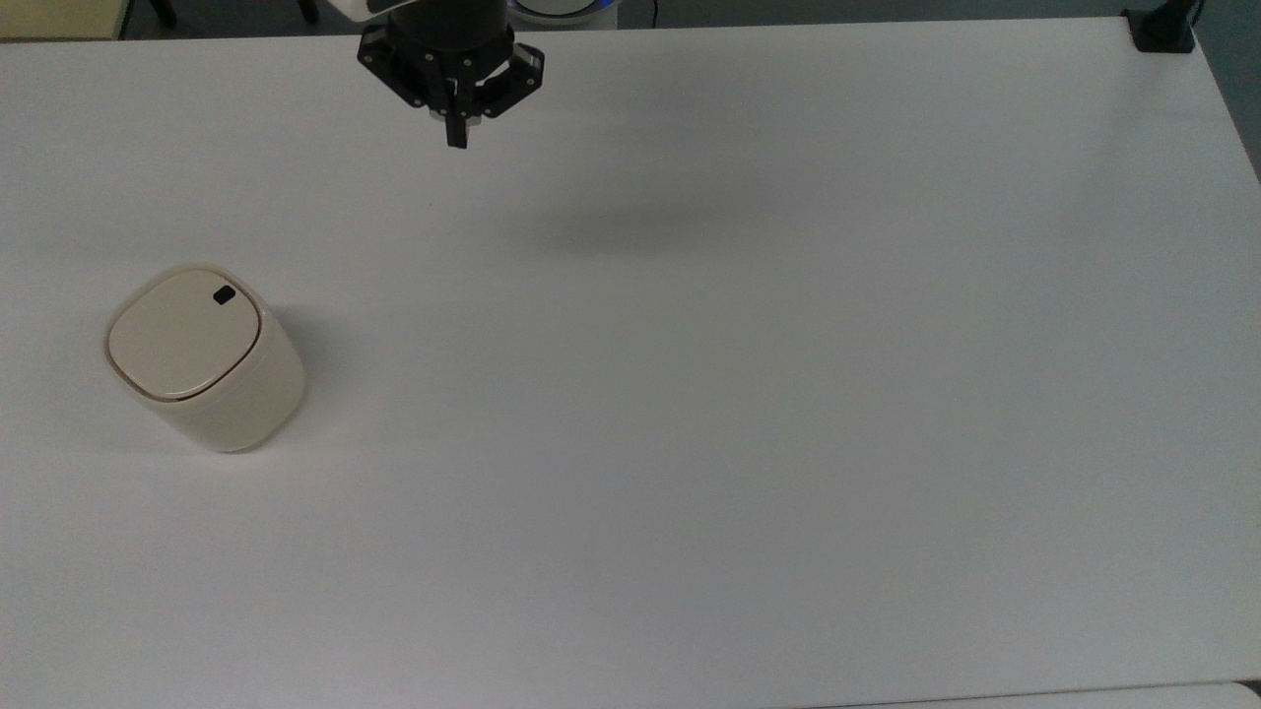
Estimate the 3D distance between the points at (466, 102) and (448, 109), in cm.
2.2
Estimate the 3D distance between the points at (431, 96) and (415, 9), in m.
0.105
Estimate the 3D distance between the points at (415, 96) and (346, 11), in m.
0.159
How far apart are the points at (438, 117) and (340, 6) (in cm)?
18.5
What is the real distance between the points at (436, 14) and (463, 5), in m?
0.017
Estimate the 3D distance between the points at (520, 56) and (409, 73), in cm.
9.1
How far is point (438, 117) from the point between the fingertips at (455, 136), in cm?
3.2
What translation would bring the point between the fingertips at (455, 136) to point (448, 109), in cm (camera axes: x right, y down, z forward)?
0.3, -1.0, -3.9
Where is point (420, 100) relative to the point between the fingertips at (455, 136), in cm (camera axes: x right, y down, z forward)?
-1.5, -1.2, -5.3
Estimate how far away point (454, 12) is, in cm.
52.7
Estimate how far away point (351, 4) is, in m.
0.469
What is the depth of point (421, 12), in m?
0.529
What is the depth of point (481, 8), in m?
0.534
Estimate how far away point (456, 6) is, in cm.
52.3
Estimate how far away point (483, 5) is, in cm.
53.2
